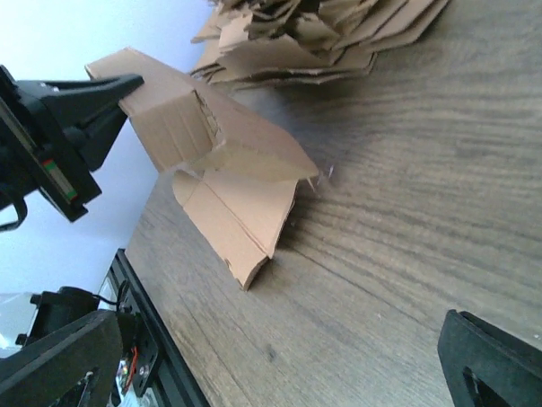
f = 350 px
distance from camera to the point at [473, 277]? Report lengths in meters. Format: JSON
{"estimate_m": 0.204}

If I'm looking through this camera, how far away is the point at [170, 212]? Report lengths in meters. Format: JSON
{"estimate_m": 0.622}

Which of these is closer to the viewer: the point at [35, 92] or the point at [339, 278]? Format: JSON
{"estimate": "point at [35, 92]"}

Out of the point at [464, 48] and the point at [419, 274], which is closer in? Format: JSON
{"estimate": "point at [419, 274]"}

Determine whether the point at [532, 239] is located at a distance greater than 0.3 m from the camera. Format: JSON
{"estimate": false}

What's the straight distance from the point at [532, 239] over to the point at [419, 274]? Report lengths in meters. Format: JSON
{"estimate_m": 0.067}

